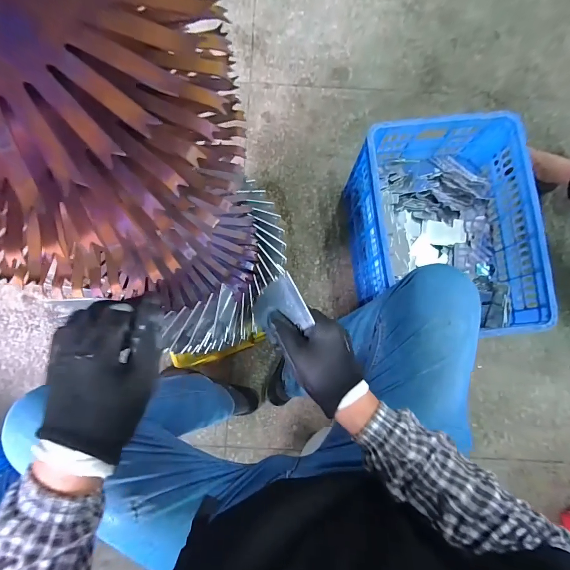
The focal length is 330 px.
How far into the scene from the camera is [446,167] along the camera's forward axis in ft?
2.765

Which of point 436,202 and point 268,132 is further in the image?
point 268,132

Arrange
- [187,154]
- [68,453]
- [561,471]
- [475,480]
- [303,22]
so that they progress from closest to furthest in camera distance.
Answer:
1. [187,154]
2. [68,453]
3. [475,480]
4. [561,471]
5. [303,22]

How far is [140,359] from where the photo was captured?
0.275 meters

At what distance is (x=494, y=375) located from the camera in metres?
0.903

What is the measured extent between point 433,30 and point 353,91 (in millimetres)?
275

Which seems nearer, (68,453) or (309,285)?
(68,453)

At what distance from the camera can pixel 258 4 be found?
1011 mm

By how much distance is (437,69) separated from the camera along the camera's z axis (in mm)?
1000

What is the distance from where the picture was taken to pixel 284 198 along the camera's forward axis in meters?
0.968

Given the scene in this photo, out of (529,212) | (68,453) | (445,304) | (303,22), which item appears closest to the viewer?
(68,453)

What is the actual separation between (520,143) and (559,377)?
0.622 meters

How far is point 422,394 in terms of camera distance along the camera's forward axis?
48.8 cm

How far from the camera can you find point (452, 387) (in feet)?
1.593

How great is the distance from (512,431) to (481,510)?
0.713m

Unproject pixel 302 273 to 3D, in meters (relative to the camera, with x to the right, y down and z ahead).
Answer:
(0.046, -0.024, 0.945)

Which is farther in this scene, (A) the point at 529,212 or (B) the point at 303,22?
(B) the point at 303,22

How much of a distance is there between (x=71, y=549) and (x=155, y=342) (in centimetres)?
18.5

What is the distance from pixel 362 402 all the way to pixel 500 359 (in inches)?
29.50

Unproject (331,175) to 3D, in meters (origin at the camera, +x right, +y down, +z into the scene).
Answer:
(0.129, -0.304, 0.992)

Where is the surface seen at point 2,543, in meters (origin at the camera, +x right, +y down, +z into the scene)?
(-0.213, 0.195, 0.221)

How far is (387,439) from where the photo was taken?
0.344 m

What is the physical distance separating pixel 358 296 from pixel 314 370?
57.1cm
